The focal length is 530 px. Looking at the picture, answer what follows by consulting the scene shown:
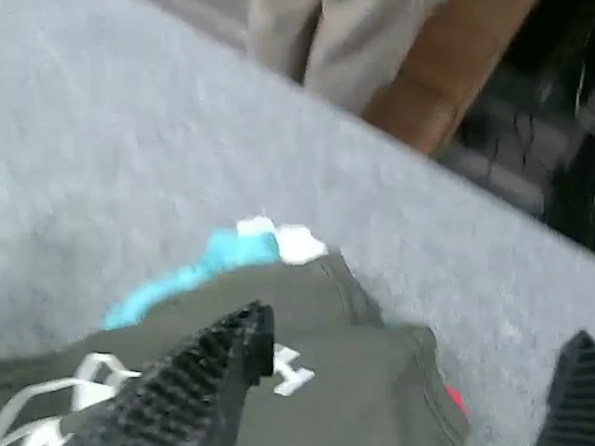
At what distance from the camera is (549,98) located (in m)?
1.386

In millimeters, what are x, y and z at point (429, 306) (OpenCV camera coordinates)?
(99, 62, 396)

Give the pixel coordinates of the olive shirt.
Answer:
[335, 425]

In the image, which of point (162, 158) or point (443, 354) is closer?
point (443, 354)

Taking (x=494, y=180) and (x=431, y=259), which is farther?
(x=494, y=180)

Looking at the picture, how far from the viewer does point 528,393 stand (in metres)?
0.374

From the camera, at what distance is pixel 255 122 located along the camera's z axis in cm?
45.8

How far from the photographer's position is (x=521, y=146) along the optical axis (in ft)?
4.326

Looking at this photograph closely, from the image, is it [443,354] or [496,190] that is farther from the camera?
[496,190]

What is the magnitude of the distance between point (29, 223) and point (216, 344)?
340mm

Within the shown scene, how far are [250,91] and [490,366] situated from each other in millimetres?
299

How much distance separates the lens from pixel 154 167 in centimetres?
42.9

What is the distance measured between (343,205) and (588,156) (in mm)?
1048

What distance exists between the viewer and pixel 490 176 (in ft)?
4.175

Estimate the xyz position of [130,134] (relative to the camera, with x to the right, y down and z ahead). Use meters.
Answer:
(-0.137, -0.073, 0.441)

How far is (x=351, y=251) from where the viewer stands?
0.410 meters

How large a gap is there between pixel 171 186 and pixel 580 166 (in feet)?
3.631

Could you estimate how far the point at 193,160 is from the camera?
0.435m
